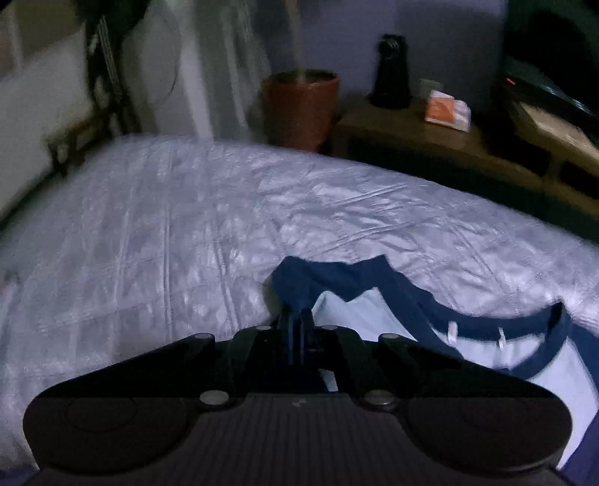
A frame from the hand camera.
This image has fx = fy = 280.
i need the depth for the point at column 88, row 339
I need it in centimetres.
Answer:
14
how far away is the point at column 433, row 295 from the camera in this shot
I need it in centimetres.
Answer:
15
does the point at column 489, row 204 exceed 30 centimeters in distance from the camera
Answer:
No
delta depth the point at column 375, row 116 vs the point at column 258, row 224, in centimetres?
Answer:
43
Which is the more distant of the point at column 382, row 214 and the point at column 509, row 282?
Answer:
point at column 382, row 214
